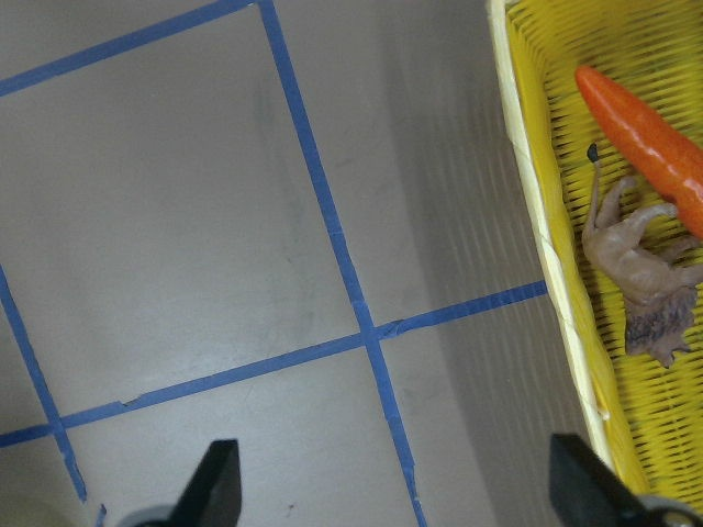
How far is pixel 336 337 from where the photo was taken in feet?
1.174

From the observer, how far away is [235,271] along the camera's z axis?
356mm

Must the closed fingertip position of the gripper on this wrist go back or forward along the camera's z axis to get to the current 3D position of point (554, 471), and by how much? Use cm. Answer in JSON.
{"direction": "back", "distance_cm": 1.8}

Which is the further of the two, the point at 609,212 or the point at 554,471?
the point at 609,212

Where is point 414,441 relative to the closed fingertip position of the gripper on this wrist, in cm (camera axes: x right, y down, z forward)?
(3.2, 7.0, 20.5)

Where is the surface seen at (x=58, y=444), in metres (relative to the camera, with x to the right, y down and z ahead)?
(-0.223, 0.136, 0.384)

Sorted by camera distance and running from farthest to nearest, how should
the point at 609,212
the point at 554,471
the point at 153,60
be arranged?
the point at 153,60 > the point at 609,212 > the point at 554,471

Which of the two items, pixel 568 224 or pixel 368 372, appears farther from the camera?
pixel 368 372

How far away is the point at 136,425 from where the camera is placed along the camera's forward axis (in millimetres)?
378

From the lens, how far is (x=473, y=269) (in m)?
0.345

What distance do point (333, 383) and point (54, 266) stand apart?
21.6 cm

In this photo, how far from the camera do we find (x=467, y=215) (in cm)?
34.0

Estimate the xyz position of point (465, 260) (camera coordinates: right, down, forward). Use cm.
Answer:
(7.5, -0.2, 34.5)

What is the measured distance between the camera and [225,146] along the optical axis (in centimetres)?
34.3

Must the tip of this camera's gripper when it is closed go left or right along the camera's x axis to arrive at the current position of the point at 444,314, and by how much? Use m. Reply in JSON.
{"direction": "right", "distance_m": 0.050}

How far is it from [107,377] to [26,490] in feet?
0.391

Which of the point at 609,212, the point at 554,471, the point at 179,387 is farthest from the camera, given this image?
the point at 179,387

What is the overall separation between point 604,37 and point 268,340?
0.293 metres

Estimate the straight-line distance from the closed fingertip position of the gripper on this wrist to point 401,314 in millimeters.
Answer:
195

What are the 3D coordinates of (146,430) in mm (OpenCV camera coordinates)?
(-153, 124, 378)

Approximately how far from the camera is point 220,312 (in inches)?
14.20

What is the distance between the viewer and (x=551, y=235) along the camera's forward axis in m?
0.276

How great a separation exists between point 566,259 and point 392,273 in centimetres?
11.1

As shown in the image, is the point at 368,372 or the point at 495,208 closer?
the point at 495,208

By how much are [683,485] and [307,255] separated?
0.996 ft

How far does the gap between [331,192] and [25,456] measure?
309 mm

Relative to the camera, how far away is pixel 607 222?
1.043ft
